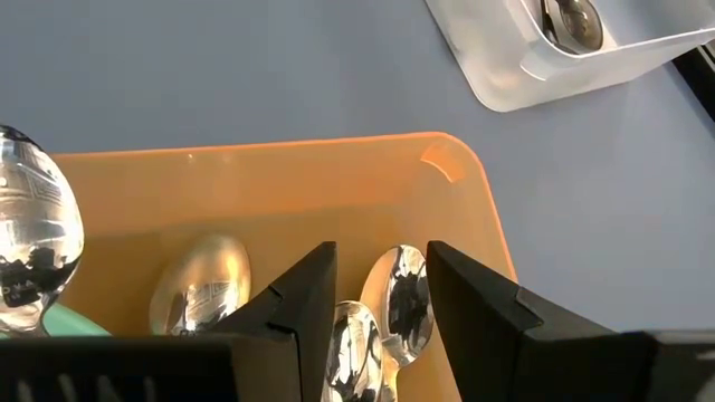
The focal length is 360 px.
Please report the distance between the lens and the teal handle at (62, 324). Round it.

13 cm.

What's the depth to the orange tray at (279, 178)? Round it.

15 cm.

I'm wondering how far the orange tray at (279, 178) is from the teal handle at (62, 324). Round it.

9 cm.

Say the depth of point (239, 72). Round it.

21 cm.

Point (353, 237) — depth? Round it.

19 cm.

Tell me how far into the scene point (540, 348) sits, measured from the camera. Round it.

6 cm.

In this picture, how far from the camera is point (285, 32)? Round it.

23 cm.

